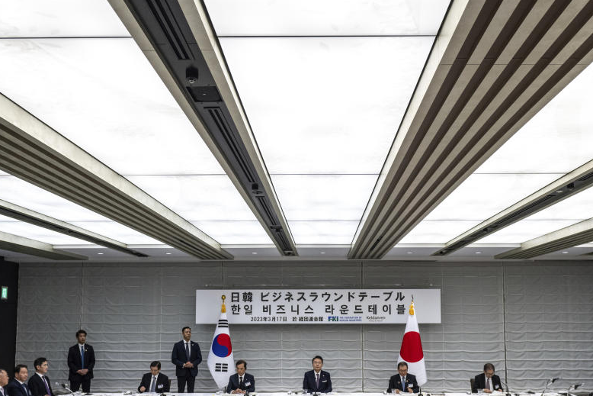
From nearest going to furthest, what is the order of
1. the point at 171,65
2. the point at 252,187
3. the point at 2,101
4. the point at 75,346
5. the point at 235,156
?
the point at 171,65
the point at 2,101
the point at 235,156
the point at 252,187
the point at 75,346

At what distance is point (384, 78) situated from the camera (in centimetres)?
312

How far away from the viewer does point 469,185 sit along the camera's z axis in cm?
560

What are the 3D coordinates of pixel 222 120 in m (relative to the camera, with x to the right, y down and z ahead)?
(-0.41, -0.44, 3.51)

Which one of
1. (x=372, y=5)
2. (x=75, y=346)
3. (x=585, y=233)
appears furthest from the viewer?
(x=75, y=346)

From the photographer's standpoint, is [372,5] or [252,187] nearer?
[372,5]

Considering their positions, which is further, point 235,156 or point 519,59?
point 235,156

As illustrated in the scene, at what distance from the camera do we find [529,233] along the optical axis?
8.72 meters

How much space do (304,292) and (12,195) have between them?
6.51 metres

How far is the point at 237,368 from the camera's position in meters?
9.03

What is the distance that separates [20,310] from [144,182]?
7.91 metres

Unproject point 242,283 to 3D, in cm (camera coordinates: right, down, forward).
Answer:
(-106, 166, 1211)

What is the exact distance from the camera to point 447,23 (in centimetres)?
245

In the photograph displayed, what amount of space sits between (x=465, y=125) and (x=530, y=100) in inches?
19.3

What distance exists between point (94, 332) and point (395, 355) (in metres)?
5.78

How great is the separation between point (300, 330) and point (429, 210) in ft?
20.8

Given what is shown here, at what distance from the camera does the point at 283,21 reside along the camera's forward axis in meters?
2.48

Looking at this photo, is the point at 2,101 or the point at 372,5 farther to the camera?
the point at 2,101

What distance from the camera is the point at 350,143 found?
432cm

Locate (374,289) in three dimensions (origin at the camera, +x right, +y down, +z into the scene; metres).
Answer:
(1.49, 1.74, 11.78)

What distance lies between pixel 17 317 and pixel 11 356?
0.74m

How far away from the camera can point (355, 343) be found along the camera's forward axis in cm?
1179

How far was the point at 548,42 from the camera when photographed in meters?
2.41
